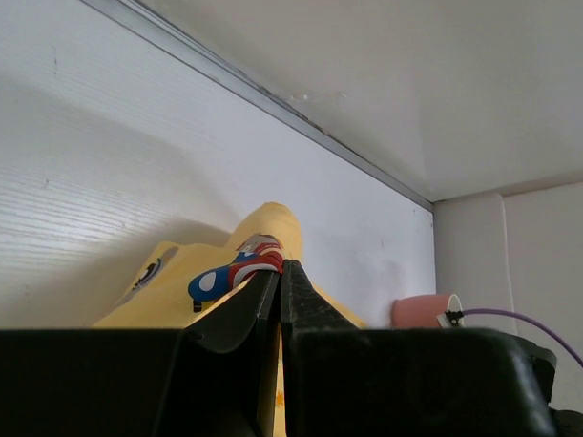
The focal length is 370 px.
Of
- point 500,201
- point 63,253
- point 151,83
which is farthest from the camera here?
point 500,201

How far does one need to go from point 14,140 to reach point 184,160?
13.9 centimetres

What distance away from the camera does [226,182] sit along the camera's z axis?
40.7 centimetres

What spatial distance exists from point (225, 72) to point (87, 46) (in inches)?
6.06

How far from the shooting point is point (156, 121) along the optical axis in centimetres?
35.1

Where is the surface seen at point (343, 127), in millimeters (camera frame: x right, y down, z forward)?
(80, -142, 583)

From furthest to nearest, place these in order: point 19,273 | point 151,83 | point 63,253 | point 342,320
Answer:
point 151,83 > point 63,253 > point 19,273 > point 342,320

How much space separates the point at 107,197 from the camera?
1.002 feet

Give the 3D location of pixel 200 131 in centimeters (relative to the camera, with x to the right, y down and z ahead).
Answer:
(-9.4, -9.1, 39.0)

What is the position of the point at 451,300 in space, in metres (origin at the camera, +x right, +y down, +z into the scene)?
(0.271, 0.138, 0.622)

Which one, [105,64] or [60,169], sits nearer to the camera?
[60,169]

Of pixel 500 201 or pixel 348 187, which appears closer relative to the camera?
pixel 348 187

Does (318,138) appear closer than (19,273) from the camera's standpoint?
No

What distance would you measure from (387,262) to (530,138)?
12.45 inches

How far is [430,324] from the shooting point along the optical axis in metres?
0.601

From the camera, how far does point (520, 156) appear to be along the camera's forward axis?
68.8cm

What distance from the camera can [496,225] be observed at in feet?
2.802

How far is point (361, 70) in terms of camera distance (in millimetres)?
452

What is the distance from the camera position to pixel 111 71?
32.4 cm

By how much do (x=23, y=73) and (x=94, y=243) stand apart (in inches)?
5.22

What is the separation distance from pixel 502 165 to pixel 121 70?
27.19 inches

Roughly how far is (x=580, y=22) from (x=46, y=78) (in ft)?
1.622

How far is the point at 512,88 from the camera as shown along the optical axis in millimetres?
479
